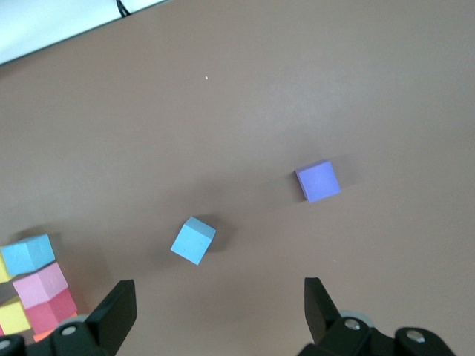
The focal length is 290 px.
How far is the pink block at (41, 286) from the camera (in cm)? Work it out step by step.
Physical span ~ 6.4 cm
Endpoints: (35, 273), (48, 301)
Apparent span = sqrt((48 - 35)**2 + (301 - 273)**2) = 31 px
Depth = focal length * physical span / apparent span = 290 * 6.4 / 31 = 59.9 cm
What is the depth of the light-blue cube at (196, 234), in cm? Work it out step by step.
Physical span ~ 7.6 cm
Endpoints: (184, 257), (203, 222)
Apparent span = sqrt((203 - 184)**2 + (257 - 222)**2) = 40 px
Depth = focal length * physical span / apparent span = 290 * 7.6 / 40 = 55.1 cm
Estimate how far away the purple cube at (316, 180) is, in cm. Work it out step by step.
Physical span ~ 6.4 cm
Endpoints: (301, 187), (335, 174)
Apparent span = sqrt((335 - 301)**2 + (187 - 174)**2) = 36 px
Depth = focal length * physical span / apparent span = 290 * 6.4 / 36 = 51.6 cm
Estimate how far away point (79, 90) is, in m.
0.588
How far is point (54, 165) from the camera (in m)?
0.612
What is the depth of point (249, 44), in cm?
55.1
